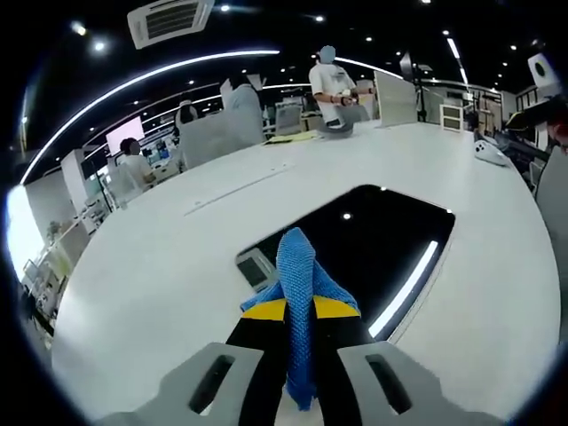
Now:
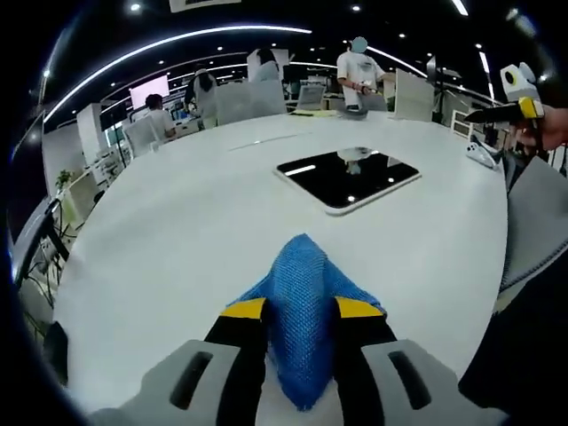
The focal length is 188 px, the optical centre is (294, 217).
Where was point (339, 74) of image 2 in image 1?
[314, 89]
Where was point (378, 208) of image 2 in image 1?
[421, 335]
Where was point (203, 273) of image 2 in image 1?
out of view
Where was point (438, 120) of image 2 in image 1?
[423, 118]
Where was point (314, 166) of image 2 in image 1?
hidden
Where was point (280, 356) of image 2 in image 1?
on the gripper
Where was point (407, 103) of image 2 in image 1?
[392, 107]
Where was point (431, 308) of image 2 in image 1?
out of view
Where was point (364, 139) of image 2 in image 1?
[361, 167]
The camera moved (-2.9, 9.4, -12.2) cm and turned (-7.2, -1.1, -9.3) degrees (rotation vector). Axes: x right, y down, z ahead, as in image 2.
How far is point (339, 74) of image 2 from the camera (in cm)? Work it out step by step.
Same point in image 1: (314, 89)
Lens distortion: too large to triangulate
Depth by eye ≈ 137.1 cm
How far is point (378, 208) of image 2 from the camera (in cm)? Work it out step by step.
Same point in image 1: (421, 335)
Lens distortion: too large to triangulate
Depth by eye ≈ 21.7 cm
